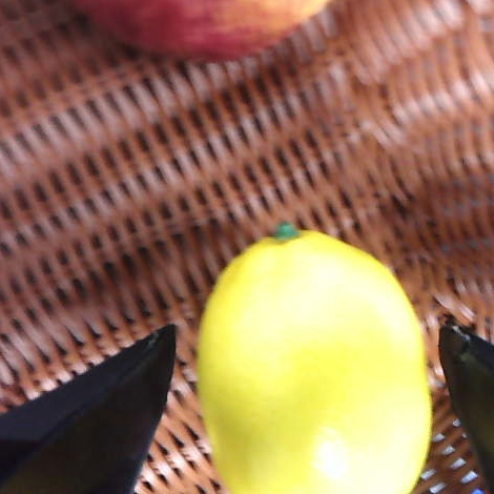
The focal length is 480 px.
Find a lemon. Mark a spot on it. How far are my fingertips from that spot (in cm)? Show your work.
Where the fingertips would meet: at (309, 338), depth ≈ 13.3 cm
Lemon: at (313, 377), depth ≈ 10.3 cm
Forward = object depth − fingertip depth = 10.3 − 13.3 = -3.0 cm
Right of the fingertips ≈ 0.1 cm
Down from the fingertips ≈ 0.2 cm
Total distance = √(forward² + right² + down²) = √((-3.0)² + 0.1² + 0.2²) = 3.0 cm
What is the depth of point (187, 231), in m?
0.15
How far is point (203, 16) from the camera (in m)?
0.09
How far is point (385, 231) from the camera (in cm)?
15.5
